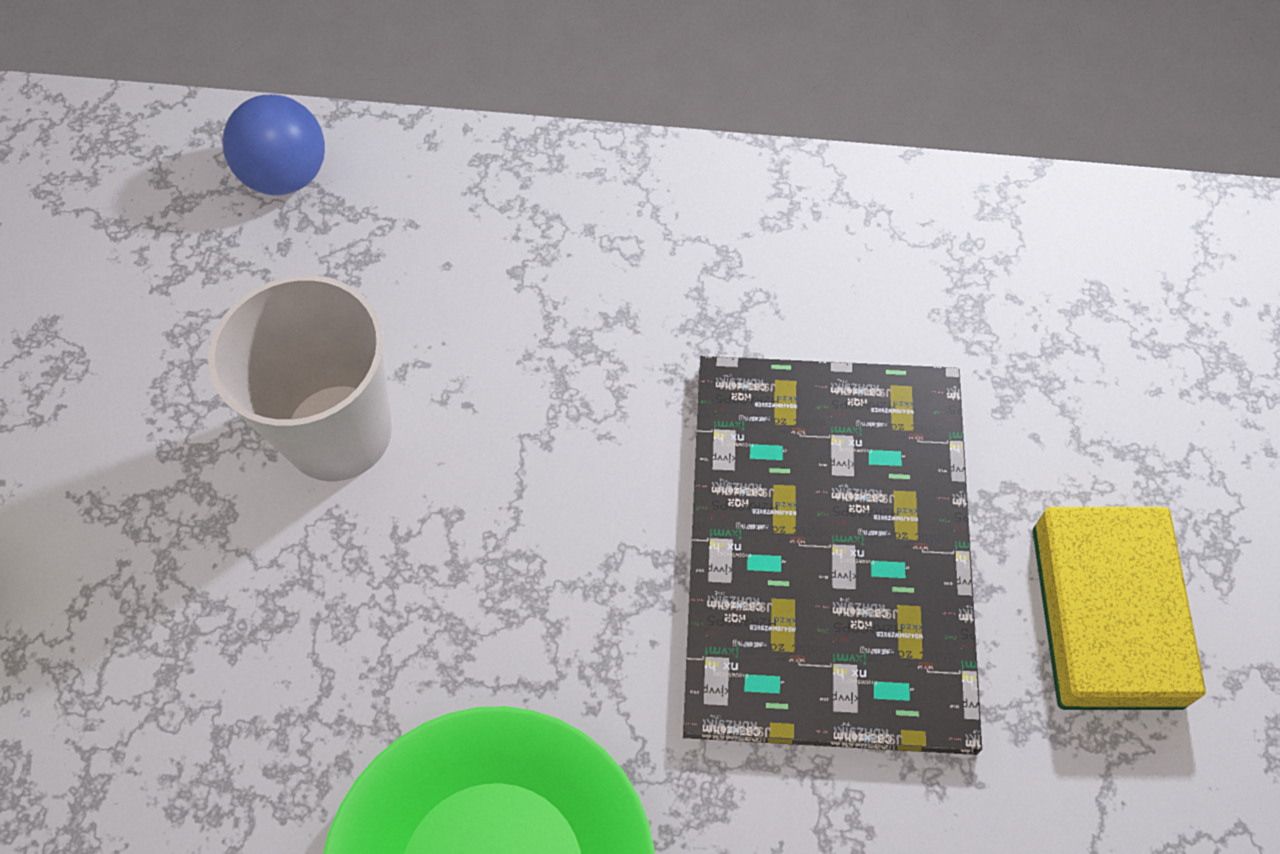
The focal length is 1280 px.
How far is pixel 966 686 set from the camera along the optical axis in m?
0.606

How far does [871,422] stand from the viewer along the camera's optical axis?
2.195 feet

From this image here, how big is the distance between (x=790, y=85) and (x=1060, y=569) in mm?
1327

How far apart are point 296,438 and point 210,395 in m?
0.118

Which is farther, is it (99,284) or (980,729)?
(99,284)

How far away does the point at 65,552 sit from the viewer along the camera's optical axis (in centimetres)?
65.5

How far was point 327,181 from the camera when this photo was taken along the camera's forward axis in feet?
2.491

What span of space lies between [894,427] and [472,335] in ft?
0.770

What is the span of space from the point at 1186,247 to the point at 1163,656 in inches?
10.14

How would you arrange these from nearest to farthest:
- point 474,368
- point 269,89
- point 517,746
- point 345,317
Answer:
point 517,746 < point 345,317 < point 474,368 < point 269,89

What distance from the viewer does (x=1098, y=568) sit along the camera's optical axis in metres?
0.616

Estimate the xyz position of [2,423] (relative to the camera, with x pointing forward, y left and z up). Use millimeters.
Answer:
(689, 343, 2)

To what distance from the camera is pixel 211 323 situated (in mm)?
716

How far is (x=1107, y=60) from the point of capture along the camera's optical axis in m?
1.835

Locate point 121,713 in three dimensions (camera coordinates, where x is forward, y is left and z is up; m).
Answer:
(0.618, 0.250, -0.138)

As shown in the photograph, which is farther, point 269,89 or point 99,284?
point 269,89

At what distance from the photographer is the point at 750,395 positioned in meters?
0.677
